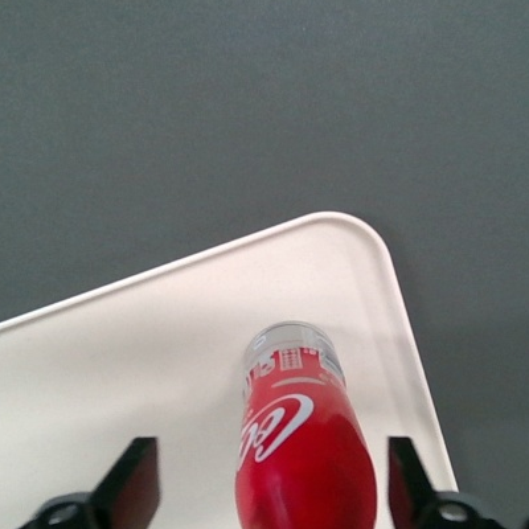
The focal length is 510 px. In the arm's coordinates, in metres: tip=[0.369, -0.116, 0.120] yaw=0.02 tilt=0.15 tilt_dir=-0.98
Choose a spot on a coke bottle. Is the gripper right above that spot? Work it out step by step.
Coke bottle: at (303, 486)
Spot straight below the gripper: (266, 456)
Error right in the image ≈ 0.010 m
Error up in the image ≈ 0.002 m
Image right, in the arm's axes = (cos(yaw), sin(yaw)) = (cos(0.02), sin(0.02)) = (1.000, 0.020)
Image up, in the arm's axes = (-sin(yaw), cos(yaw)) = (-0.020, 1.000)
Move = error right × image right + error up × image up = 0.010 × (1.000, 0.020) + 0.002 × (-0.020, 1.000) = (0.010, 0.002) m
Target = tip + move = (0.369, -0.116) + (0.010, 0.002) = (0.379, -0.114) m
Length of the move = √(0.010² + 0.002²) = 0.010 m
Lined up (within 0.02 m)? 0.010 < 0.02, so yes
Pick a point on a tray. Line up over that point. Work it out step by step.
Tray: at (69, 374)
Spot straight below the gripper: (266, 456)
Error right in the image ≈ -0.106 m
Error up in the image ≈ -0.025 m, after correcting for the viewing angle (in raw pixels, the point is above the landing spot)
Image right, in the arm's axes = (cos(yaw), sin(yaw)) = (cos(0.02), sin(0.02)) = (1.000, 0.020)
Image up, in the arm's axes = (-sin(yaw), cos(yaw)) = (-0.020, 1.000)
Move = error right × image right + error up × image up = -0.106 × (1.000, 0.020) + (-0.025) × (-0.020, 1.000) = (-0.105, -0.027) m
Target = tip + move = (0.369, -0.116) + (-0.105, -0.027) = (0.264, -0.143) m
Length of the move = √((-0.105)² + (-0.027)²) = 0.108 m
Lined up before the move (within 0.02 m)? 0.108 ≥ 0.02, so no
